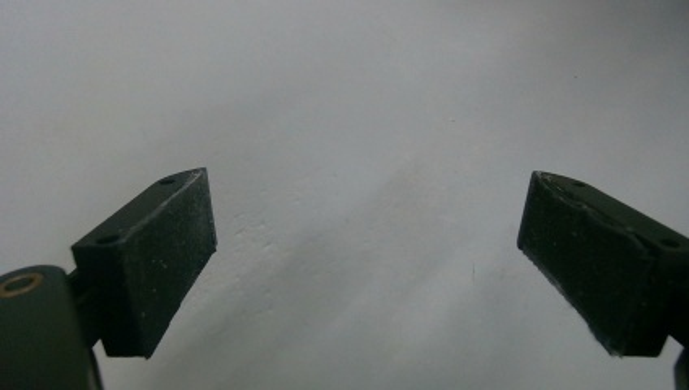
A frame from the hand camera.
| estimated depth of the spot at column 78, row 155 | 0.148 meters |
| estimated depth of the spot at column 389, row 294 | 0.137 meters |
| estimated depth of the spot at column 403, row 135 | 0.168 meters |
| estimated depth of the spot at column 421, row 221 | 0.151 meters |
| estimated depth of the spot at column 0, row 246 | 0.130 meters |
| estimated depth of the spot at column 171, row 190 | 0.082 meters |
